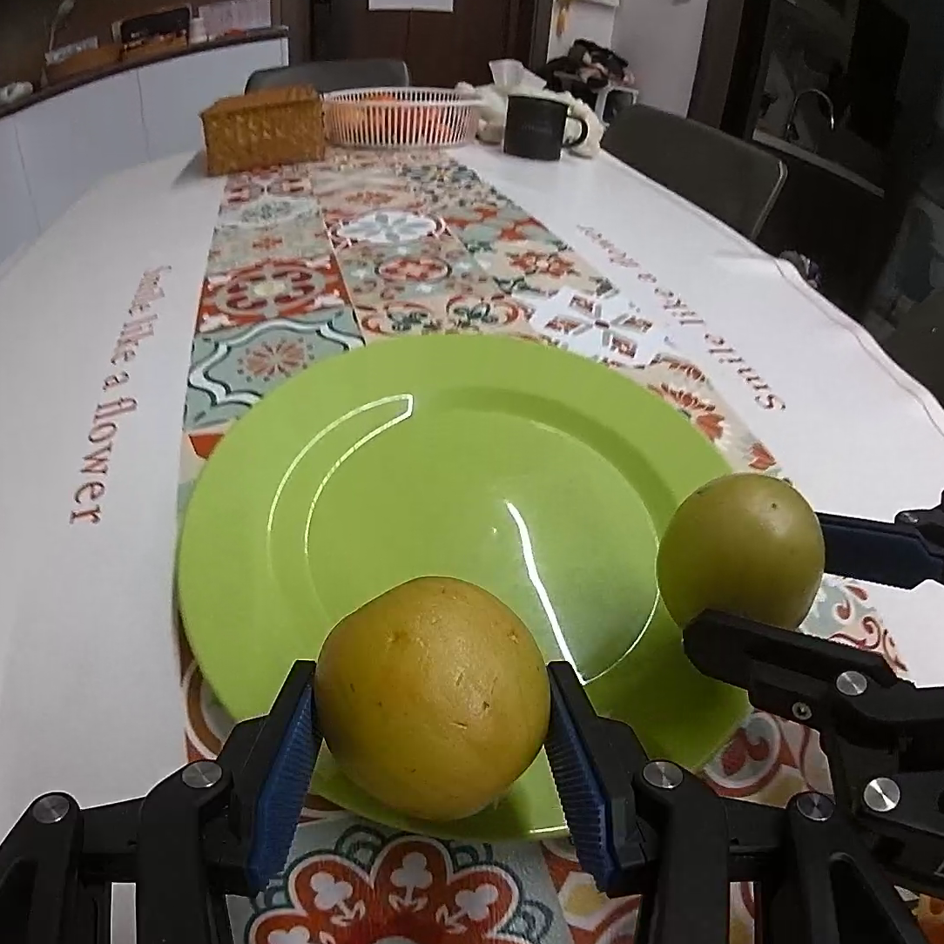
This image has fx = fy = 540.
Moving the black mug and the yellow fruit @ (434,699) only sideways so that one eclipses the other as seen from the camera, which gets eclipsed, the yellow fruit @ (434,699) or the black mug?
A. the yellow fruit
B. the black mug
B. the black mug
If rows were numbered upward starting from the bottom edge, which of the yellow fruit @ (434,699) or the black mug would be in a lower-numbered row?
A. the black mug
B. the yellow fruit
B. the yellow fruit
